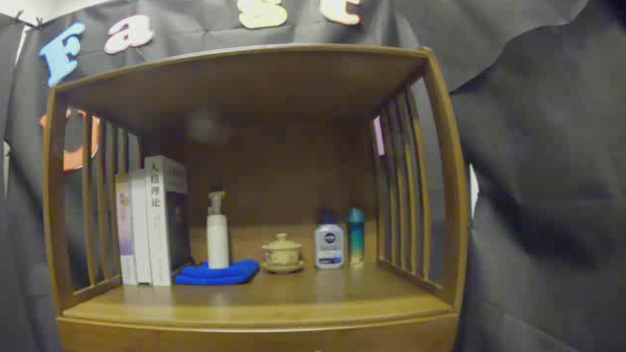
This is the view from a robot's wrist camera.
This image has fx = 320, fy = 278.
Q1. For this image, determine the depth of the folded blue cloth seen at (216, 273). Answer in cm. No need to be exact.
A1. 52 centimetres or so.

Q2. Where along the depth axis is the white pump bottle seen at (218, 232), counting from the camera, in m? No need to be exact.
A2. It's about 0.62 metres away.

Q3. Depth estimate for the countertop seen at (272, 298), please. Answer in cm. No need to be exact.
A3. The camera is 43 centimetres from the countertop seen at (272, 298).

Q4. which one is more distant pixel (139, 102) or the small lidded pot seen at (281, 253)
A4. The small lidded pot seen at (281, 253), I'd say.

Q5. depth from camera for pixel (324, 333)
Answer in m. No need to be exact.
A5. Depth: 0.32 metres.

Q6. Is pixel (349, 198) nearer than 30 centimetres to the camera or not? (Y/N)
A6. N

